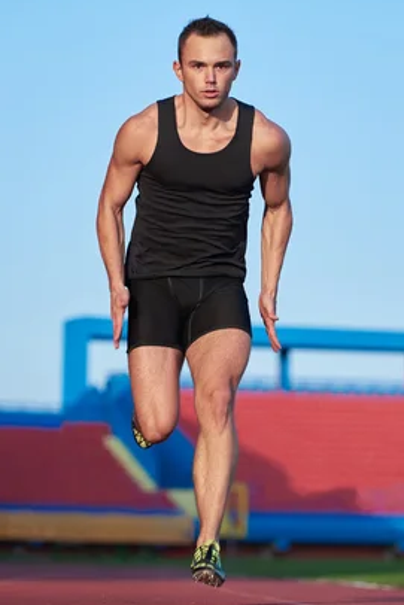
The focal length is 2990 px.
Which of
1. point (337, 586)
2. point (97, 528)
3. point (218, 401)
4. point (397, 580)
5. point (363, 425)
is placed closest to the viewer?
point (218, 401)

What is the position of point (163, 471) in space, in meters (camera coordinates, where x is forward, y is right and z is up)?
(63.14, -0.82, -3.57)

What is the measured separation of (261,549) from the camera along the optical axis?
187 ft

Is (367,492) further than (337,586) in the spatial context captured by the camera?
Yes

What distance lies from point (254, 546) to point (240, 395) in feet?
48.9

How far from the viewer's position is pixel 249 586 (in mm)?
22863

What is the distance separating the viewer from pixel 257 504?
56.7 m

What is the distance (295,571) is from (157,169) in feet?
81.9

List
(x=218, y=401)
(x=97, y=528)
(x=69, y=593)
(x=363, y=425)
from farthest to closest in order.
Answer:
(x=363, y=425) → (x=97, y=528) → (x=69, y=593) → (x=218, y=401)

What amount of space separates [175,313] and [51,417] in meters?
55.6

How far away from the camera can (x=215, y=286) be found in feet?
43.8

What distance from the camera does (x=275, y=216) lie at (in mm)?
13995

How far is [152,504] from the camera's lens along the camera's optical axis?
2222 inches

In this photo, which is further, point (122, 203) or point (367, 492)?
point (367, 492)

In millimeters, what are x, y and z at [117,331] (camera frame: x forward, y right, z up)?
(13484, -383, -131)

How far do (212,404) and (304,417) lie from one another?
58207mm

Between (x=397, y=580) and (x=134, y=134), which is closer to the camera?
(x=134, y=134)

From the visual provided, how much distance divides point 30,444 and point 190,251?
51062 millimetres

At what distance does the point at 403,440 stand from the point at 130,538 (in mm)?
17811

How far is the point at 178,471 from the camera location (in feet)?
208

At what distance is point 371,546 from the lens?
5726cm

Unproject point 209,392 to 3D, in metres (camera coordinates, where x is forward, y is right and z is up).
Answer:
(12.81, 0.03, -0.39)

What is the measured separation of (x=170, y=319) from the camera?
13.5m
